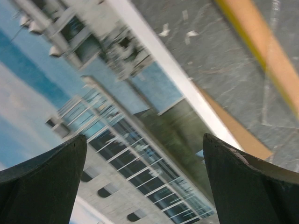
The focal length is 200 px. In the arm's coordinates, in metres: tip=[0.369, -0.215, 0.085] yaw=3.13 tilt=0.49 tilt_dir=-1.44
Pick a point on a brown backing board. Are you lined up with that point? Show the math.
Brown backing board: pixel (234, 131)
Where the gripper would land: (149, 104)
Offset right in the picture ≈ 0.094 m
Offset up in the picture ≈ -0.031 m
Picture right, in the arm's axes = (cos(yaw), sin(yaw)) = (cos(3.13), sin(3.13)) = (-1.000, 0.012)
Picture up, in the arm's axes = (-sin(yaw), cos(yaw)) = (-0.012, -1.000)
Move = offset right * picture right + offset up * picture up = 0.094 * (-1.000, 0.012) + (-0.031) * (-0.012, -1.000) = (-0.094, 0.032) m
Target = tip + move = (0.369, -0.215) + (-0.094, 0.032) = (0.275, -0.183) m
Length of the move = sqrt((-0.094)^2 + 0.032^2) = 0.099 m
Lined up (within 0.02 m)? 0.099 >= 0.02, so no
